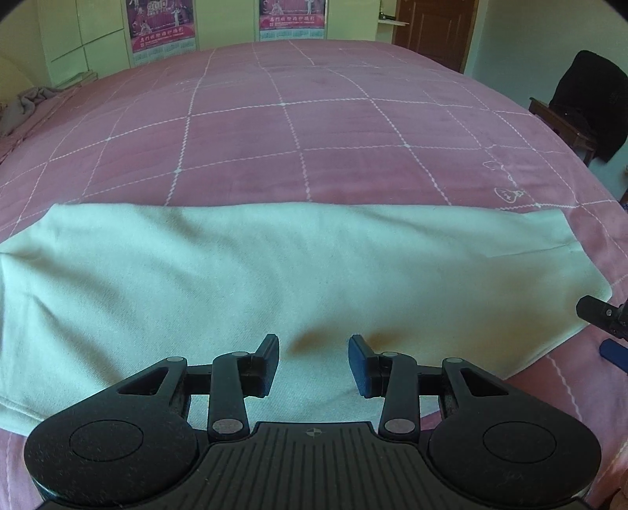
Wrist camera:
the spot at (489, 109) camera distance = 0.486 m
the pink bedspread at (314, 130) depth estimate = 0.367 m
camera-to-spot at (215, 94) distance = 0.446 m
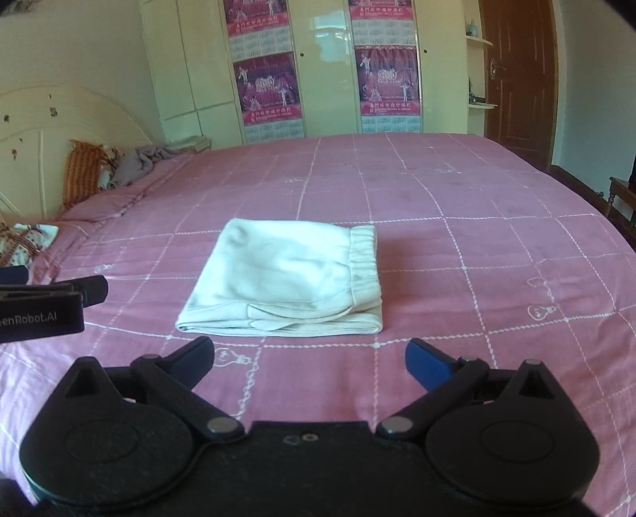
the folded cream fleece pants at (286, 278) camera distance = 0.417 m
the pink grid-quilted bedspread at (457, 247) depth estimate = 0.488 m
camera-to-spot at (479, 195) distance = 0.629 m
